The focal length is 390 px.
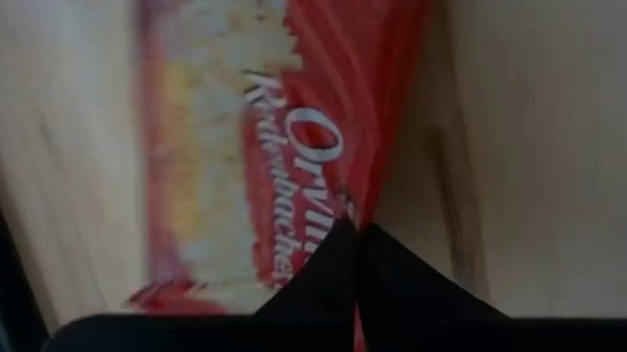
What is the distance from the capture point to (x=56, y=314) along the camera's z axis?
22.5cm

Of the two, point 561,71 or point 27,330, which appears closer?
point 561,71

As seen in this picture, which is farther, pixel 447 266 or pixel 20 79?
pixel 20 79

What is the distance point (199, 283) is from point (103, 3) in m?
0.112

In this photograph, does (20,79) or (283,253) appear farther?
(20,79)

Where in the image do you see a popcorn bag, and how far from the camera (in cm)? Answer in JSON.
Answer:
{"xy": [252, 132], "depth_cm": 12.1}

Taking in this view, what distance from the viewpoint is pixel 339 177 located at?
108 mm

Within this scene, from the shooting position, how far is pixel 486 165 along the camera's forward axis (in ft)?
0.334

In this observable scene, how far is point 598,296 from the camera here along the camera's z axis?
3.82 inches

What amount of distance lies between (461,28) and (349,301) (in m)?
0.073

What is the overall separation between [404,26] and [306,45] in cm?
2.6

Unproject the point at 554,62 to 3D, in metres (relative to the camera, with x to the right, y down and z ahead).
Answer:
(0.056, -0.026, 0.089)

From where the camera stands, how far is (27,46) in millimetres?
177

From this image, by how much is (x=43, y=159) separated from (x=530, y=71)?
20.9 centimetres

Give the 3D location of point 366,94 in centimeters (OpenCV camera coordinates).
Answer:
(1.3, -2.0, 9.7)

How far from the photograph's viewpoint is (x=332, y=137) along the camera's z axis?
4.18 inches

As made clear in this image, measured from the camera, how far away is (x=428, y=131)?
10.6cm

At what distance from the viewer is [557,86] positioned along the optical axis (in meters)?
0.090
